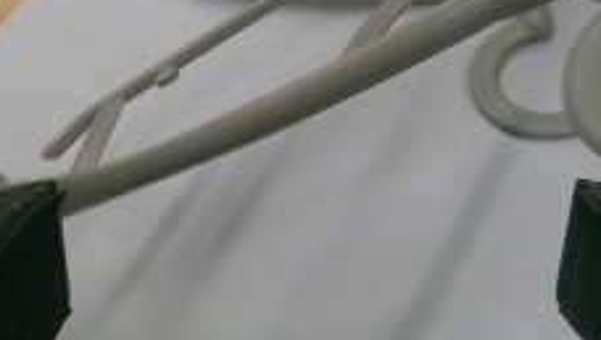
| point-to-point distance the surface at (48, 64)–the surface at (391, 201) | 10.1 inches |
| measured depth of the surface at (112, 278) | 10.6 inches |
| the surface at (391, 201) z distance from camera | 9.9 inches |
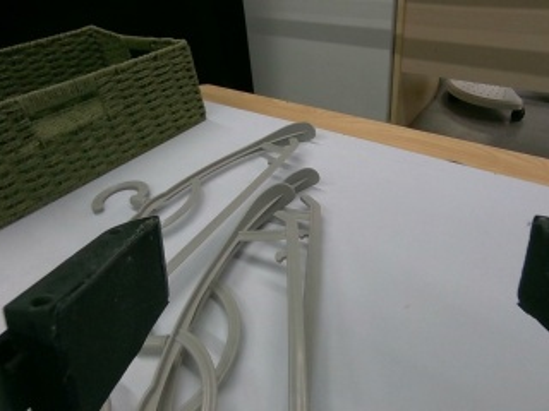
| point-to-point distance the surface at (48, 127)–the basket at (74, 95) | 1.8 inches |
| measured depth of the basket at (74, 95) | 17.7 inches |
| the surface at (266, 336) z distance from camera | 11.1 inches |
